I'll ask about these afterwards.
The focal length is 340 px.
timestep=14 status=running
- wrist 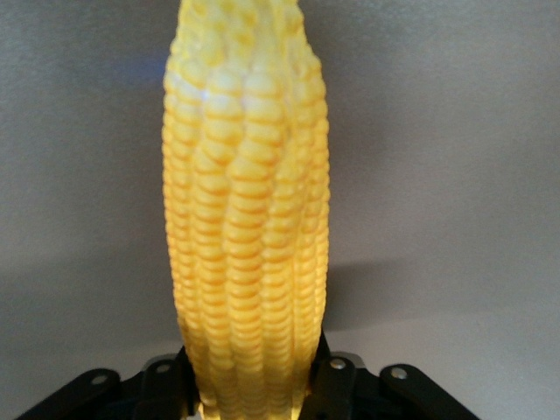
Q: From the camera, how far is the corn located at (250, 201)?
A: 81 millimetres.
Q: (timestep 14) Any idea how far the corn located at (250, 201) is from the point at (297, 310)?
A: 40 millimetres.
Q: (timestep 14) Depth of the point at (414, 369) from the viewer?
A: 108 millimetres.
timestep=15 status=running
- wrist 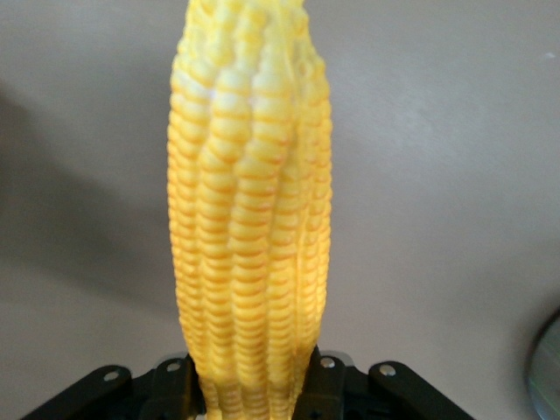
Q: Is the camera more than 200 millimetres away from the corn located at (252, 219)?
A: No.
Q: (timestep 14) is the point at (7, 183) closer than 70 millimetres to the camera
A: No.
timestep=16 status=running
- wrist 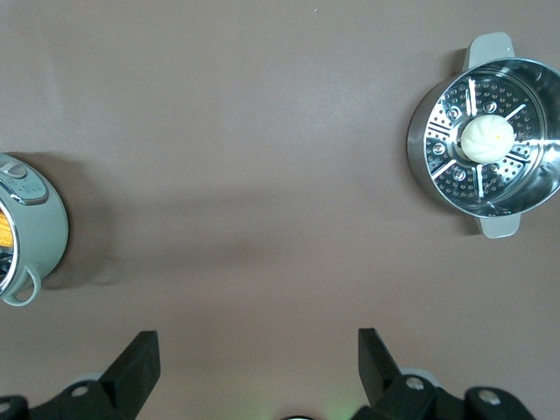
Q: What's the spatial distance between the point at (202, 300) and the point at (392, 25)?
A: 589 millimetres.
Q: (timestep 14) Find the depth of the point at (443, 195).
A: 120 millimetres.
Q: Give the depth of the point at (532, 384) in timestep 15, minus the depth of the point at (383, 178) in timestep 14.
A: 243 millimetres.
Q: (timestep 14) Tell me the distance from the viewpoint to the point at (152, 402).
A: 90 millimetres.
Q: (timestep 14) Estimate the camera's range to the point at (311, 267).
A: 98 millimetres.
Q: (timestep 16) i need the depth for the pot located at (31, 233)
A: 517 millimetres.
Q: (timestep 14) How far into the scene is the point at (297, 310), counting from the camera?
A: 101 millimetres.
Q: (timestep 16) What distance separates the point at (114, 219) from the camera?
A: 622 millimetres.
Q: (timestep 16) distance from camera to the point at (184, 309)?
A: 654 millimetres.
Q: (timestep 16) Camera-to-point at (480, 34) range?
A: 549 millimetres.
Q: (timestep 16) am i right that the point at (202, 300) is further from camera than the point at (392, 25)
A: Yes.
